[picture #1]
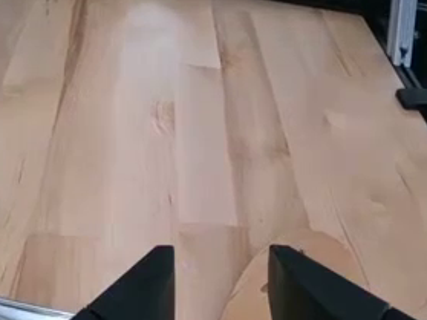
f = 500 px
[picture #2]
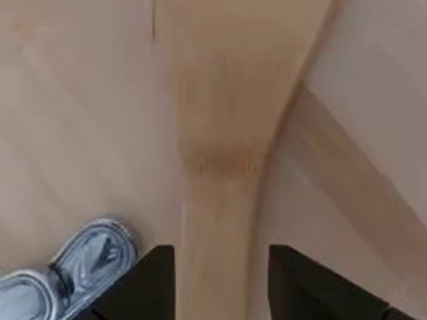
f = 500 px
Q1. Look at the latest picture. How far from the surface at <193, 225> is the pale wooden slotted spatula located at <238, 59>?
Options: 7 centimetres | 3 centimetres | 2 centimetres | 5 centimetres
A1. 5 centimetres

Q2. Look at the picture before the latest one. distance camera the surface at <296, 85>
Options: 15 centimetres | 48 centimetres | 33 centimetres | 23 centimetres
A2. 48 centimetres

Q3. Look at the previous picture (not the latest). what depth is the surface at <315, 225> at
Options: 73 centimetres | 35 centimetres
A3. 35 centimetres

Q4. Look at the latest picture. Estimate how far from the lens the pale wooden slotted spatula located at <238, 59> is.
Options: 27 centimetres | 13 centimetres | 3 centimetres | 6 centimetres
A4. 13 centimetres

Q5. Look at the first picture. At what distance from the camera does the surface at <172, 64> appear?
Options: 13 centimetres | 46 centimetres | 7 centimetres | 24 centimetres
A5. 46 centimetres

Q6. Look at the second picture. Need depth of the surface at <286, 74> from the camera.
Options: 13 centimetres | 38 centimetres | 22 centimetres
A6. 13 centimetres

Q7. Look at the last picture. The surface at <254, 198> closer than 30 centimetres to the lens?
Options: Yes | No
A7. Yes

